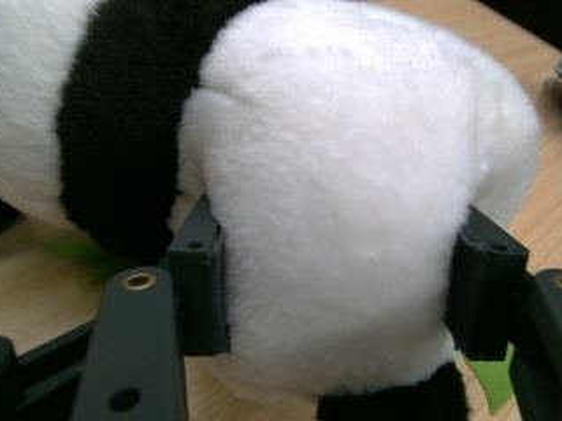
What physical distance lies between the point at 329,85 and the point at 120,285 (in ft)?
0.186

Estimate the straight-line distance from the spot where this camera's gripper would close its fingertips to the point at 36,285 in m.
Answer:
0.123

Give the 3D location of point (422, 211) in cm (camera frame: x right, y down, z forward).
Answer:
(3.0, 0.0, 7.9)

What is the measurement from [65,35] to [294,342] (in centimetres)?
9.1

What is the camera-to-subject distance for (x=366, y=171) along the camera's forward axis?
7.8 centimetres

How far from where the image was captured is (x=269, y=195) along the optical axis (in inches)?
3.18

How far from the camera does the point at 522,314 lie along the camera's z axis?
68 millimetres

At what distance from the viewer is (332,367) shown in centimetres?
8.4

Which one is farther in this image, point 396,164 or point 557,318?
point 396,164

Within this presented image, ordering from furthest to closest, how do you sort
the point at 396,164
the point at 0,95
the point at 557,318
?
the point at 0,95, the point at 396,164, the point at 557,318

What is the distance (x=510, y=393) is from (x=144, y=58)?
20.0 cm

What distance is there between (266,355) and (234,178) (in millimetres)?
40

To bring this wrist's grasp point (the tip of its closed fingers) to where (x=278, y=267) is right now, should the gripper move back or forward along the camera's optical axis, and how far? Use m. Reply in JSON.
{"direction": "back", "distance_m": 0.031}

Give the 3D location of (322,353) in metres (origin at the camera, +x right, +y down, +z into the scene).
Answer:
(0.009, 0.031, 0.083)

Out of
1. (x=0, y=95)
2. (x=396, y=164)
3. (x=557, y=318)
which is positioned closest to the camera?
(x=557, y=318)

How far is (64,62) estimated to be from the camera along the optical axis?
0.094 meters

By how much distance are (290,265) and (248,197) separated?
17 mm

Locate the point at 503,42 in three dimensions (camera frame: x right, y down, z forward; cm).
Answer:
(28.9, -21.8, 48.5)

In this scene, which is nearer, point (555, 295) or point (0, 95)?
point (555, 295)

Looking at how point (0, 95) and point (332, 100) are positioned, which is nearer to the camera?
point (332, 100)

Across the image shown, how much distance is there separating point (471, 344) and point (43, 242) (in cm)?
16.9

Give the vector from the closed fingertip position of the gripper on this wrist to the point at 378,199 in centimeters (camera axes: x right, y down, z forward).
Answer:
(0.7, -0.4, -3.4)

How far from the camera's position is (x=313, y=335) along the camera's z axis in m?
0.082

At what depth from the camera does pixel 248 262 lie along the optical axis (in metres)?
0.082

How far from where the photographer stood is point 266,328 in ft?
0.271

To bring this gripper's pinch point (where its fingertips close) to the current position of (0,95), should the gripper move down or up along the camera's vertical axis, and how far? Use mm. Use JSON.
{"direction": "up", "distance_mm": 34}

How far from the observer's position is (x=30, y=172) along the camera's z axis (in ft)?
0.334
